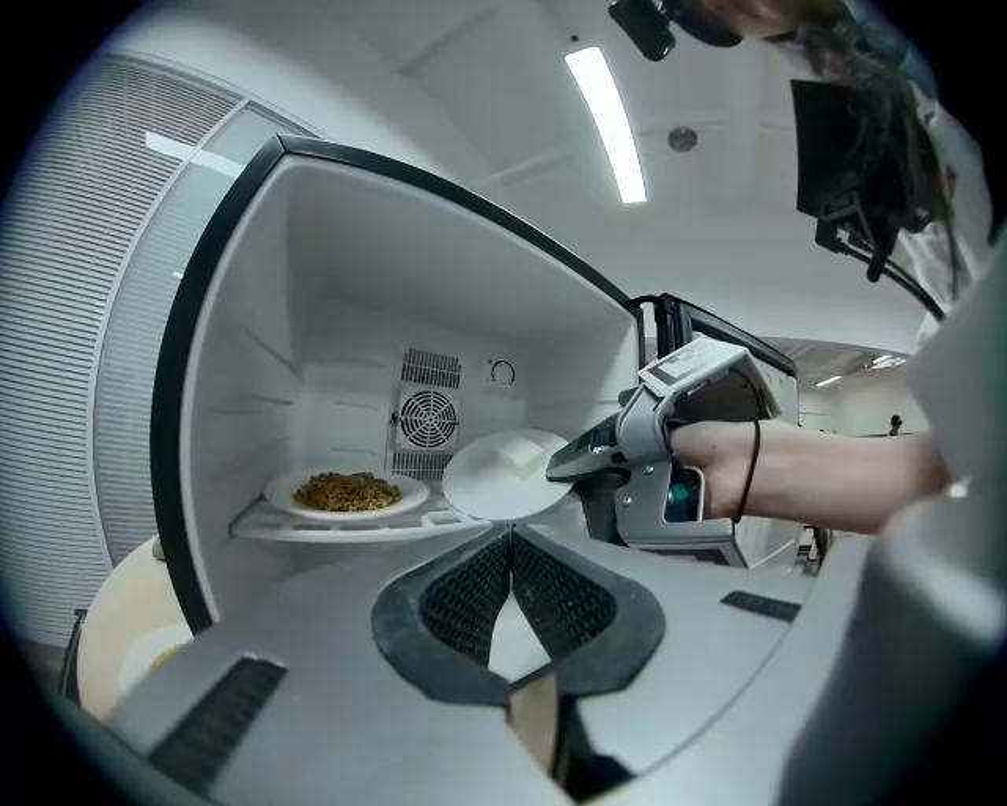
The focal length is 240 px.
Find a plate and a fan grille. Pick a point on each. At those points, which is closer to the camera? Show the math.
Plate: pixel (417, 496), depth ≈ 20.7 cm
Fan grille: pixel (428, 417), depth ≈ 32.7 cm
Comparison: 20.7 < 32.7
Answer: plate
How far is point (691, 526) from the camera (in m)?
0.087
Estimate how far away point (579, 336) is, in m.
0.328
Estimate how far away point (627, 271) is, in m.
2.336
